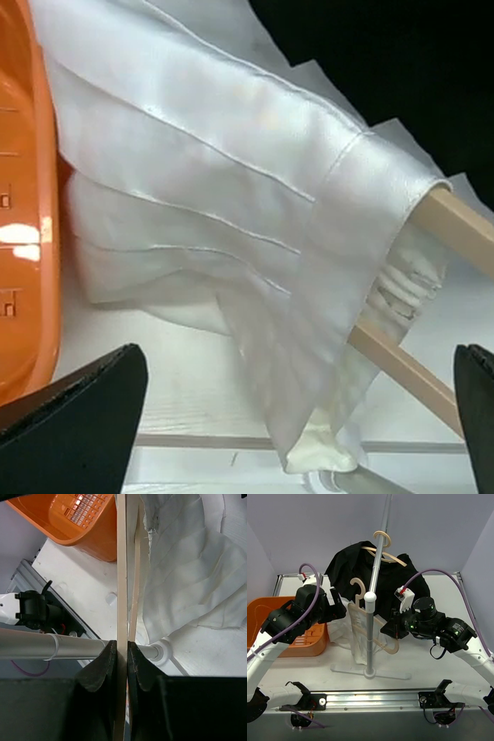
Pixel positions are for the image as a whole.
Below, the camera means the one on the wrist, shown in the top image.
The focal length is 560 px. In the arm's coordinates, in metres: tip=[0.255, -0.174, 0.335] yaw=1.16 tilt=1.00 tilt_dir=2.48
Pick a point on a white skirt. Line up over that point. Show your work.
White skirt: pixel (225, 189)
Where the gripper would land: (173, 337)
Offset right in the image ≈ -0.007 m (as if seen from straight overhead; perspective puts the point's pixel right of the landing spot)
Offset up in the image ≈ 0.063 m
Image right, in the arm's axes = (cos(yaw), sin(yaw)) = (cos(1.16), sin(1.16)) = (0.399, 0.917)
Image up, in the arm's axes = (-sin(yaw), cos(yaw)) = (-0.917, 0.399)
Move = offset right * image right + offset up * image up = -0.007 * (0.399, 0.917) + 0.063 * (-0.917, 0.399) = (-0.061, 0.019) m
Target = tip + move = (0.255, -0.174) + (-0.061, 0.019) = (0.194, -0.155) m
Length of the move = sqrt((-0.061)^2 + 0.019^2) = 0.064 m
Lined up before the move (within 0.02 m)? 0.064 >= 0.02, so no
